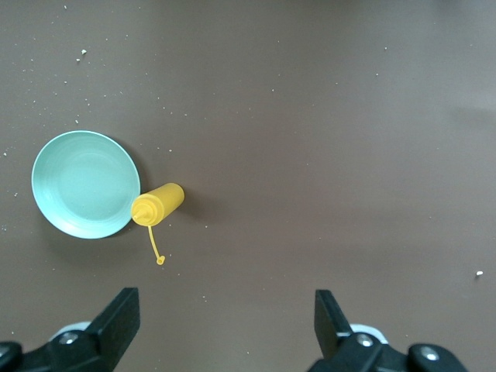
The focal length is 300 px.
Check the distance from my fingertips to the yellow squeeze bottle.
11.4in

